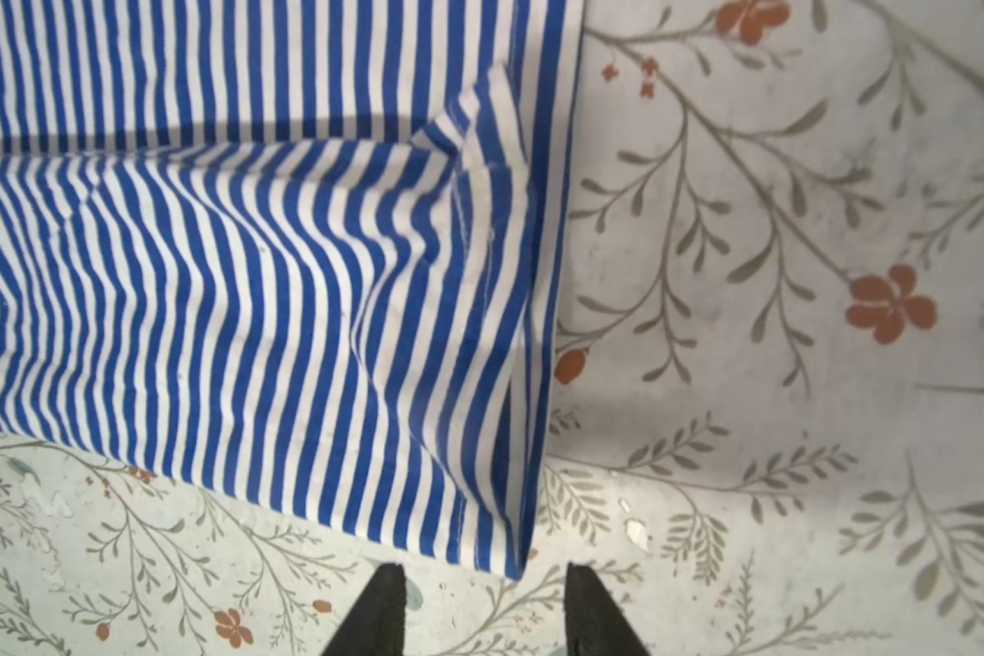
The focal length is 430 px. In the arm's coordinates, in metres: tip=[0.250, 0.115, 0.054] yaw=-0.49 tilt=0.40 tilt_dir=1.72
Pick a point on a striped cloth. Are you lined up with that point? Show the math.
Striped cloth: at (224, 187)
Spot straight below the gripper: (517, 507)
Gap right in the picture ≈ -0.095 m
Gap up in the picture ≈ 0.091 m
Picture right, in the arm's axes = (cos(yaw), sin(yaw)) = (cos(-0.49), sin(-0.49)) = (0.882, -0.471)
Picture up, in the arm's axes = (-sin(yaw), cos(yaw)) = (0.471, 0.882)
Move = gap right × picture right + gap up × picture up = -0.095 × (0.882, -0.471) + 0.091 × (0.471, 0.882) = (-0.041, 0.125) m
Target = tip + move = (0.250, 0.115) + (-0.041, 0.125) = (0.209, 0.240) m
Length of the move = √((-0.041)² + 0.125²) = 0.132 m
Lined up (within 0.02 m)? 0.132 ≥ 0.02, so no
